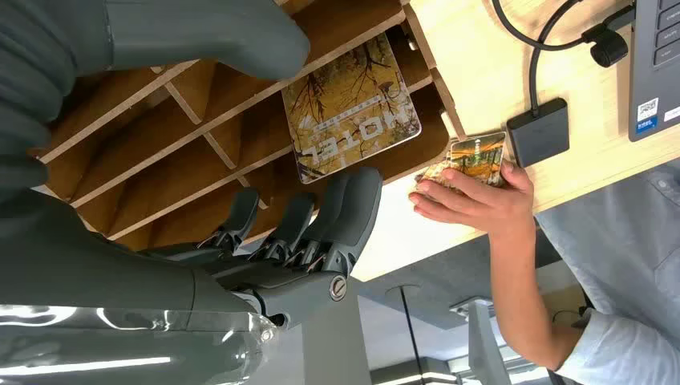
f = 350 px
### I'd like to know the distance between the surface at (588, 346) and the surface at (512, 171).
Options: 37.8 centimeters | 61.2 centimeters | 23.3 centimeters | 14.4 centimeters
23.3 centimeters

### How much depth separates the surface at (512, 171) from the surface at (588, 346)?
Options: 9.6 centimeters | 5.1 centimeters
5.1 centimeters

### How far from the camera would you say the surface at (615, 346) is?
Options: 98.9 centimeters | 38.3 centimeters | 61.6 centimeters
38.3 centimeters

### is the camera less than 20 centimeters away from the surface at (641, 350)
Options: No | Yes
No

